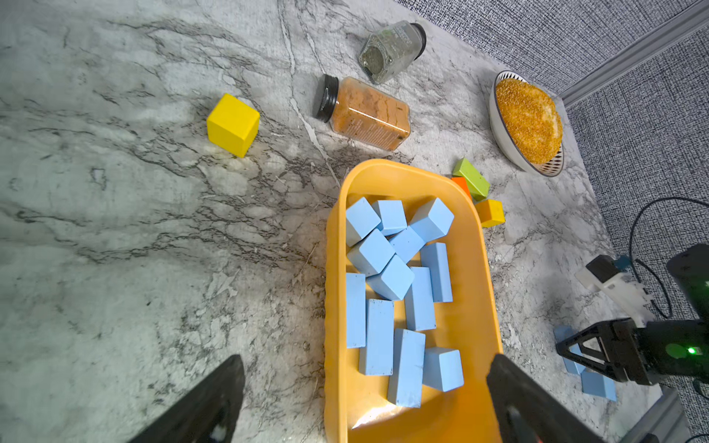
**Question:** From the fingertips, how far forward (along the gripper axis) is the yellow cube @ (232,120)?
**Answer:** approx. 14.9 centimetres

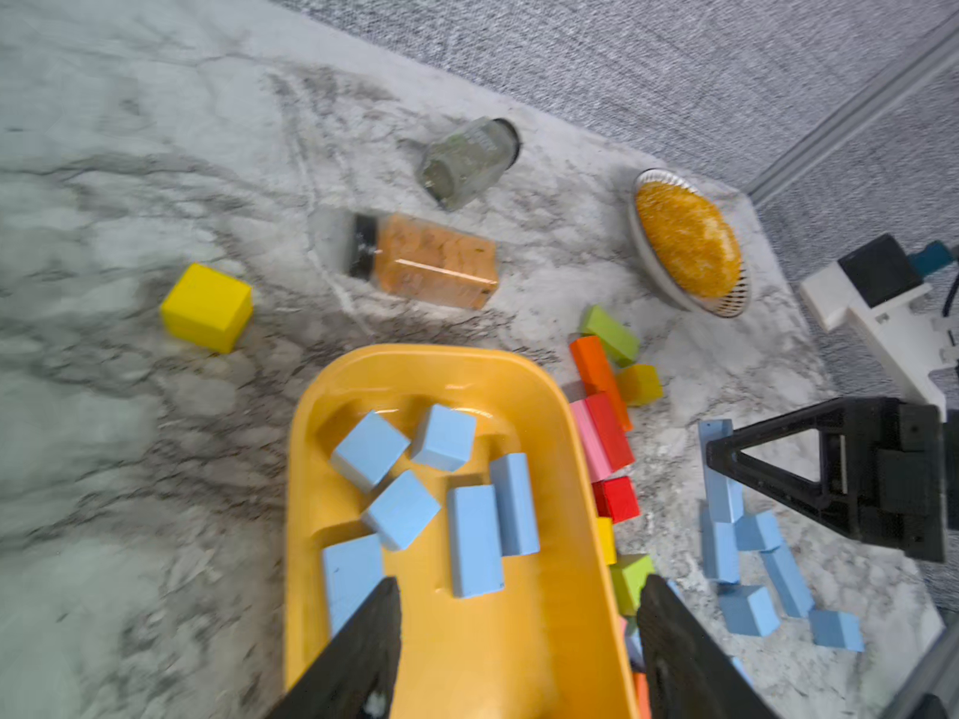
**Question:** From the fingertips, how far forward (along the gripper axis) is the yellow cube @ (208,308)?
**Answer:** approx. 13.8 centimetres

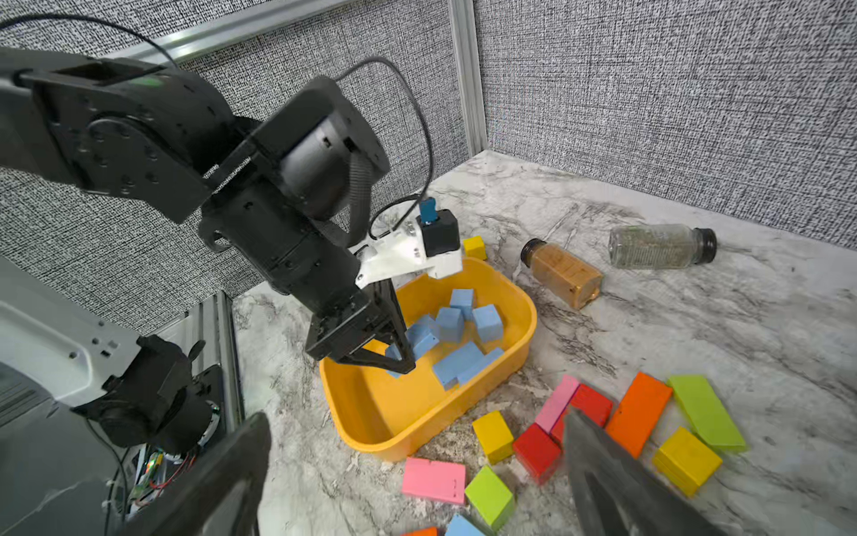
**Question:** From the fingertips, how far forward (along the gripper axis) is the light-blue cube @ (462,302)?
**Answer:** approx. 28.7 centimetres

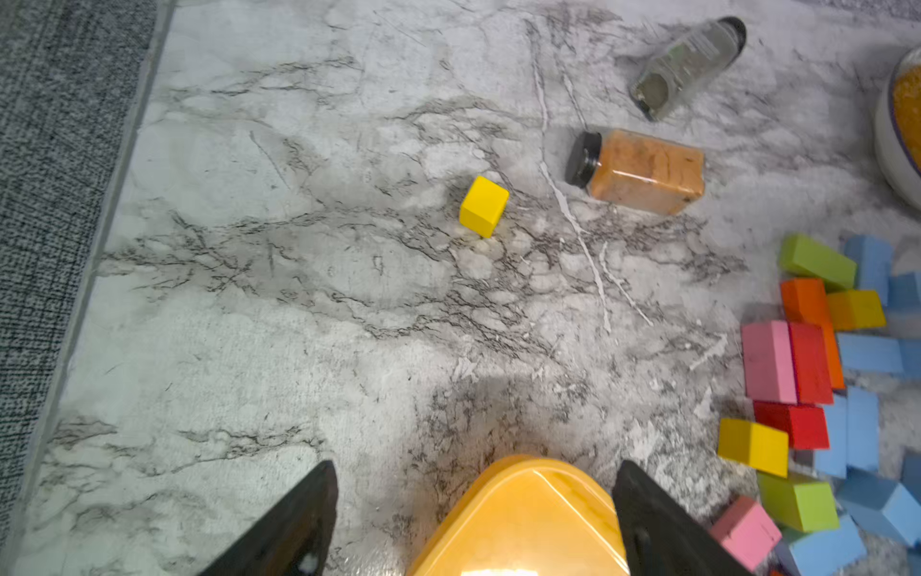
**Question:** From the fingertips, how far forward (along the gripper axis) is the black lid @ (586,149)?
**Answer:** approx. 21.4 centimetres

